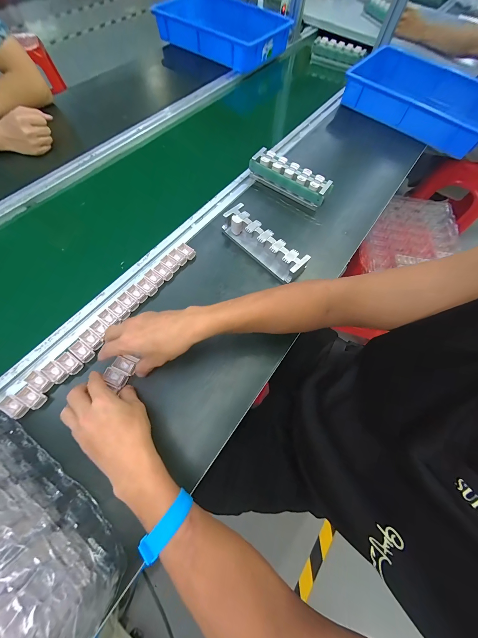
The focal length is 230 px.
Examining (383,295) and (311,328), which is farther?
(311,328)

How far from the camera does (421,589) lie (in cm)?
17.4

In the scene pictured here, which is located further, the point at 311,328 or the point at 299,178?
the point at 299,178

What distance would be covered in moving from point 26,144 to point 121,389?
643mm

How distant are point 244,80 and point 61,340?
1.02 m

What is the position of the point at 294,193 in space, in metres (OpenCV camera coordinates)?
(0.131, -0.296, 0.549)

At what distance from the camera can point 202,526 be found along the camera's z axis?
9.78 inches

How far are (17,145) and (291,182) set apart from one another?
65.2cm

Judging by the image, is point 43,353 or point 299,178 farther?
point 299,178

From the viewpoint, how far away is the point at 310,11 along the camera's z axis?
102.3 cm

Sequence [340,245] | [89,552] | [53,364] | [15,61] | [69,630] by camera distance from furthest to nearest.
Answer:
[15,61] > [340,245] > [53,364] > [89,552] > [69,630]

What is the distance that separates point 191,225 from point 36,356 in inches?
14.83

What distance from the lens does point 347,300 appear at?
311mm

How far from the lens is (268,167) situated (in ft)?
1.79

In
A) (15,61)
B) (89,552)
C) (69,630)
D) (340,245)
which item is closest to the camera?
(69,630)

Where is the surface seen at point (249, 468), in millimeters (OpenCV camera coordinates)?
(21, 299, 466)

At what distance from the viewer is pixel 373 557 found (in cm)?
20.3

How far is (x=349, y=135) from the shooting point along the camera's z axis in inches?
28.65

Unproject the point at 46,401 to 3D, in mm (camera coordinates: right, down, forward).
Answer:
(-292, 126, 355)

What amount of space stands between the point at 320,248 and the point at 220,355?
0.32 metres

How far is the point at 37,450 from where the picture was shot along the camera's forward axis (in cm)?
32.4

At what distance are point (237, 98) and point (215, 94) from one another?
10.5 cm

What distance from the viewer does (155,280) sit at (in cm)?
44.7
